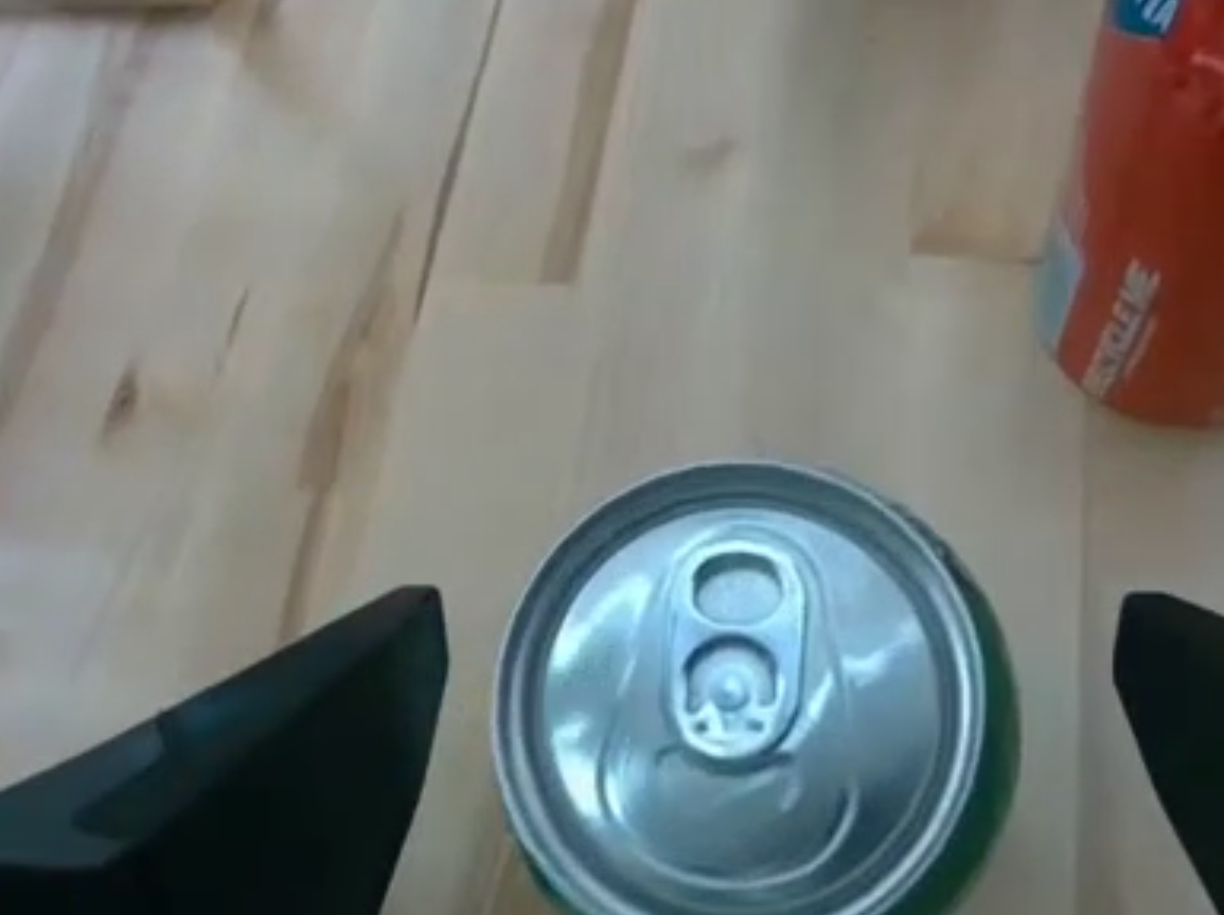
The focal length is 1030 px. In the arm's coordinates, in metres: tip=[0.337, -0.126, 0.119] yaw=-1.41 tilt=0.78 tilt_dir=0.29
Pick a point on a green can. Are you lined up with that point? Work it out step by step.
Green can: at (745, 716)
Where the gripper would land if lowered straight down: (786, 641)
Offset right in the picture ≈ -0.004 m
Offset up in the picture ≈ -0.007 m
Picture right, in the arm's axes = (cos(yaw), sin(yaw)) = (cos(-1.41), sin(-1.41)) = (0.160, -0.987)
Picture up, in the arm's axes = (-sin(yaw), cos(yaw)) = (0.987, 0.160)
Move = offset right · picture right + offset up · picture up = -0.004 · (0.160, -0.987) + (-0.007) · (0.987, 0.160) = (-0.008, 0.003) m
Target = tip + move = (0.337, -0.126) + (-0.008, 0.003) = (0.329, -0.123) m
Distance to move = √((-0.008)² + 0.003²) = 0.009 m
Lined up (within 0.02 m)? 0.009 < 0.02, so yes
